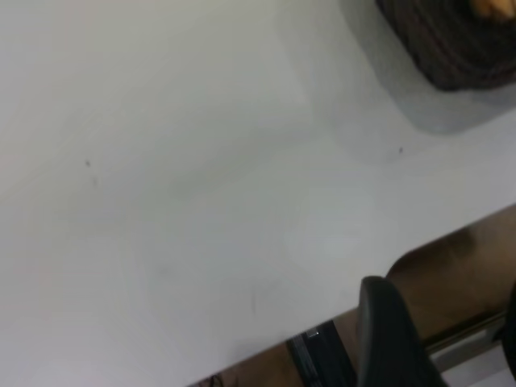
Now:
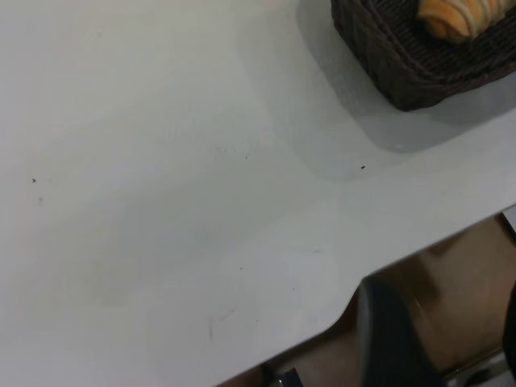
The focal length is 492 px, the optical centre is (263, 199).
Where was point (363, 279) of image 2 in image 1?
[400, 257]
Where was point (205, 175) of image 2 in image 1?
[249, 158]
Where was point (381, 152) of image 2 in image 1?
[420, 134]
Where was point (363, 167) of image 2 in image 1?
[401, 149]
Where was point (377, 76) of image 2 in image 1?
[418, 58]
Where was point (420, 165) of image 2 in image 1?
[458, 147]
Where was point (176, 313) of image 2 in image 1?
[226, 287]
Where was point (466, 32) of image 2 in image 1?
[511, 13]
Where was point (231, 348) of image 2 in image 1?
[276, 320]
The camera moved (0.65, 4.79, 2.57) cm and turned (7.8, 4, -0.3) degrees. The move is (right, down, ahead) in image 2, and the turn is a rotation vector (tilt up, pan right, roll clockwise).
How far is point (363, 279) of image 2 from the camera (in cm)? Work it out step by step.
Match in image 1: (400, 257)
Lens distortion: small
With the camera's turn undone = (400, 257) rotated by (-7.8, -4, 0.3) degrees = (366, 326)
Disparity in y = 326 − 279 = 47 px
Pixels from centre = 326 − 199 = 127 px
Depth = (focal length × move down − pixels from centre × move ahead) ÷ disparity = (492 × 4.79 − 127 × 2.57) ÷ 47 = (2356.68 − 326.39) ÷ 47 = 2030.29 ÷ 47 = 43.2 cm
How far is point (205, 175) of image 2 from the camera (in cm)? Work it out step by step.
Match in image 1: (249, 158)
Lens distortion: small
With the camera's turn undone = (249, 158) rotated by (-7.8, -4, 0.3) degrees = (215, 225)
Disparity in y = 225 − 175 = 50 px
Pixels from centre = 225 − 199 = 26 px
Depth = (focal length × move down − pixels from centre × move ahead) ÷ disparity = (492 × 4.79 − 26 × 2.57) ÷ 50 = (2356.68 − 66.82) ÷ 50 = 2289.86 ÷ 50 = 45.8 cm
